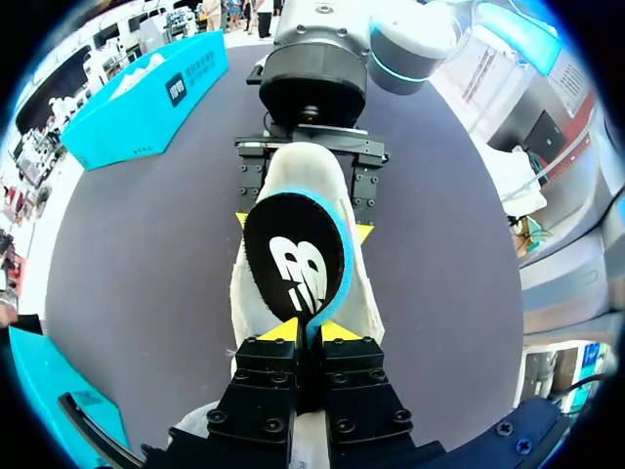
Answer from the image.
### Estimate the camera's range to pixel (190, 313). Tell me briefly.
Roughly 183 millimetres.

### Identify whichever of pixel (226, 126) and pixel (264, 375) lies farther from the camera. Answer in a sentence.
Pixel (226, 126) is further.

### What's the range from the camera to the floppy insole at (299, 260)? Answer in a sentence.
Its depth is about 108 millimetres.

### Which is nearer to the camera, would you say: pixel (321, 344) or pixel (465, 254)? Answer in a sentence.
It looks like pixel (321, 344) is nearer.

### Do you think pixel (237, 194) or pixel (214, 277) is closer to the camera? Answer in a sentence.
Pixel (214, 277) is nearer.

